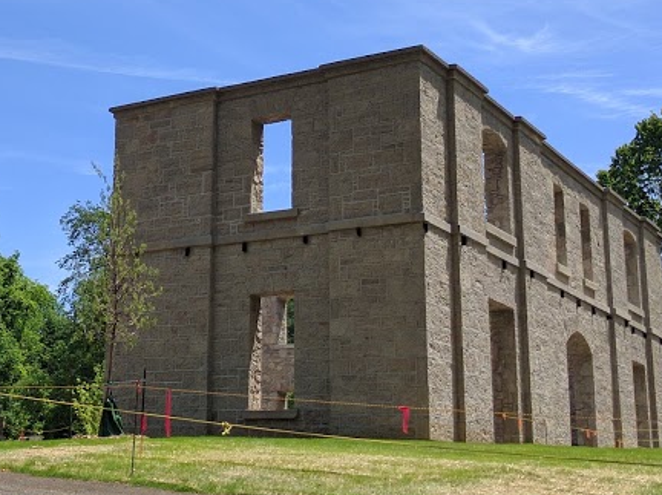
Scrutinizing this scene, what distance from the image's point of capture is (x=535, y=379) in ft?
108

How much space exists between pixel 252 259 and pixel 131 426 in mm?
5416

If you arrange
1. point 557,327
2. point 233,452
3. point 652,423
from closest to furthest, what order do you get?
point 233,452 < point 557,327 < point 652,423

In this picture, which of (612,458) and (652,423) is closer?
(612,458)

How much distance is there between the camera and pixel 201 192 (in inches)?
1201

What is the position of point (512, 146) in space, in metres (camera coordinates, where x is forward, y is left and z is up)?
(33.54, -5.27, 3.01)

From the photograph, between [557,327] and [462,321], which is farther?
[557,327]

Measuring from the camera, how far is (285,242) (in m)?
29.3

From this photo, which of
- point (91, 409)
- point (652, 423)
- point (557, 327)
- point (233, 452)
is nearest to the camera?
point (233, 452)

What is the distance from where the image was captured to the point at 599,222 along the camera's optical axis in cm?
4194

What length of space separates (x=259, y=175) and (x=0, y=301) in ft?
58.3

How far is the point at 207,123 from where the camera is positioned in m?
30.6

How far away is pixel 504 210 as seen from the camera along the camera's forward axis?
110 ft

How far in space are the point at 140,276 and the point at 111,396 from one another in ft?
10.9

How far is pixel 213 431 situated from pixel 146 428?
174cm

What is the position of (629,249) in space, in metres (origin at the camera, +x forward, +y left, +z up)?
(46.36, -11.71, 0.01)

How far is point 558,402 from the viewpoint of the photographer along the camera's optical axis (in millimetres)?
34995

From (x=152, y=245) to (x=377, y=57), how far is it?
8140mm

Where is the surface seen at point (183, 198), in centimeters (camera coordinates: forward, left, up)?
(3070, 414, 136)

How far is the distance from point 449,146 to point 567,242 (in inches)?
393

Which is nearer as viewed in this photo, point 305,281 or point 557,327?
point 305,281

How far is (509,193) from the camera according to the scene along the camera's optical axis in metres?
33.3

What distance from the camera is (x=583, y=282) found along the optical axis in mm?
38789
